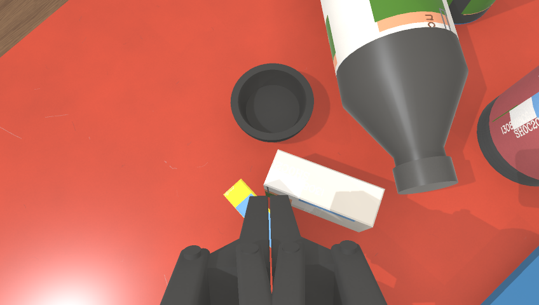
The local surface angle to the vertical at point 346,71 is 19°.
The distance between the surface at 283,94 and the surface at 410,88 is 3.4 in.
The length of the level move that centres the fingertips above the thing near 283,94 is 3.2 in.
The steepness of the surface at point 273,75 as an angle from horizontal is 77°.
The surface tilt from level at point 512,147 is 90°.
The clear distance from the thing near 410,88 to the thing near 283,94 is 0.6 in.
